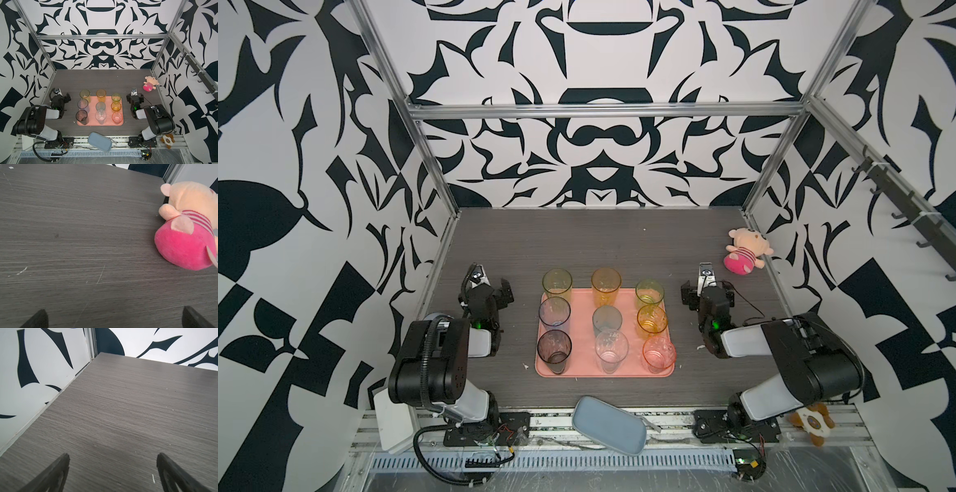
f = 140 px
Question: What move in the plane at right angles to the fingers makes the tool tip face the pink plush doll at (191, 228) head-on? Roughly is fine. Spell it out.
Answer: Right by eleven centimetres and up by one centimetre

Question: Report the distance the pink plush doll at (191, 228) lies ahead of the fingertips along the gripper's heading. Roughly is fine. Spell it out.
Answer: Eleven centimetres

